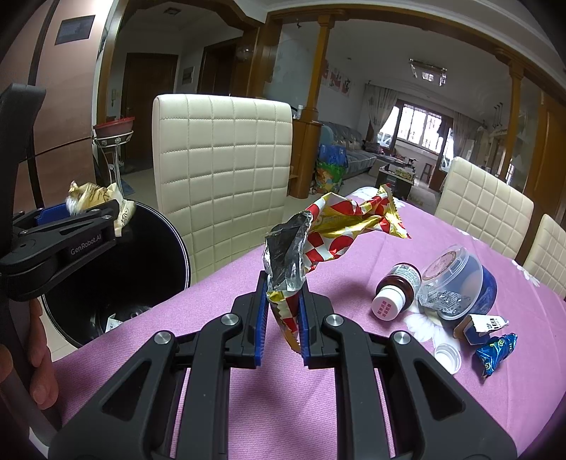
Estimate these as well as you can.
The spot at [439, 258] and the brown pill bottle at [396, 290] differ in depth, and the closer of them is the brown pill bottle at [396, 290].
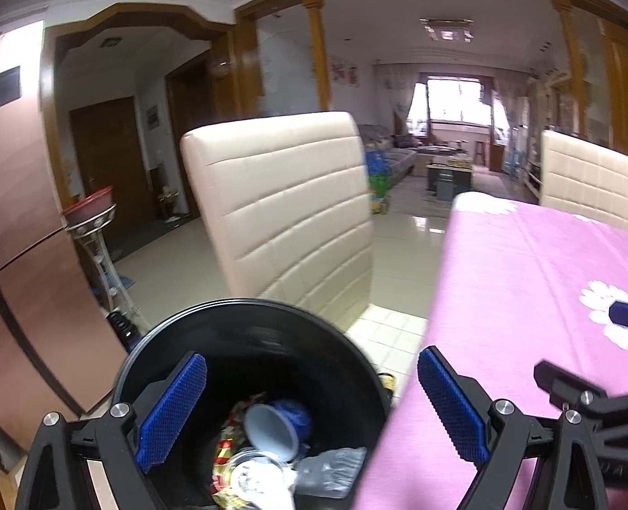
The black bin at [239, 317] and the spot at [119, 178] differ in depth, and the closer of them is the black bin at [239, 317].
